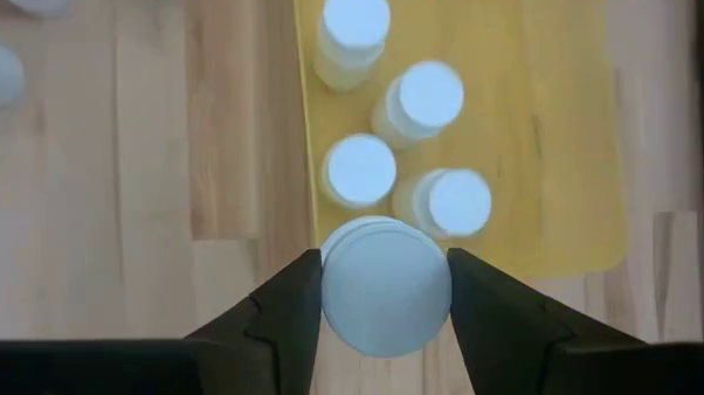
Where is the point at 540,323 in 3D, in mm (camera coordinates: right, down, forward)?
(32, 21, 64)

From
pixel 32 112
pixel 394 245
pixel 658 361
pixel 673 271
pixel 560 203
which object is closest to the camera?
pixel 658 361

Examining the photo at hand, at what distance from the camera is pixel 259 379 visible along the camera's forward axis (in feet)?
0.17

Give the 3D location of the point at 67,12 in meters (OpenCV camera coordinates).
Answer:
(-0.185, -0.120, 0.243)

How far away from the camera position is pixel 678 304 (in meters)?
0.32

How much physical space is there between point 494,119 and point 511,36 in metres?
0.07

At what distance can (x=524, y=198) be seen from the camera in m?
0.29

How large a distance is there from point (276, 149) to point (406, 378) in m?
0.19

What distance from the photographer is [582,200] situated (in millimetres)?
299

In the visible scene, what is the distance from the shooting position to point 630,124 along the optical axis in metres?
0.31

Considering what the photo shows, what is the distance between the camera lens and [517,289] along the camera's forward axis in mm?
79

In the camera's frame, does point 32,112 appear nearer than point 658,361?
No

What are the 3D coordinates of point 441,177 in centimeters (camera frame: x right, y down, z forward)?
(4.9, -1.1, 20.9)

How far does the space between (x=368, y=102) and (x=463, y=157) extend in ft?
0.27

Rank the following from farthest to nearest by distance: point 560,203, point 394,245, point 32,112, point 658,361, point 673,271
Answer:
point 673,271 > point 560,203 > point 32,112 > point 394,245 > point 658,361

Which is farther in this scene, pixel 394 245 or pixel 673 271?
pixel 673 271

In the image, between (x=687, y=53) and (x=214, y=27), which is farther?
(x=687, y=53)

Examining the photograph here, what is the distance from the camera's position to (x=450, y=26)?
0.28 m

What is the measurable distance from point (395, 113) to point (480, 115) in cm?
10.3

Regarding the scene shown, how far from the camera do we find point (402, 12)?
0.28 m

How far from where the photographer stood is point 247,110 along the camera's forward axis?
0.26 m

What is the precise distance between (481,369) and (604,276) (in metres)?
0.28

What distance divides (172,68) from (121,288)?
15.0 cm
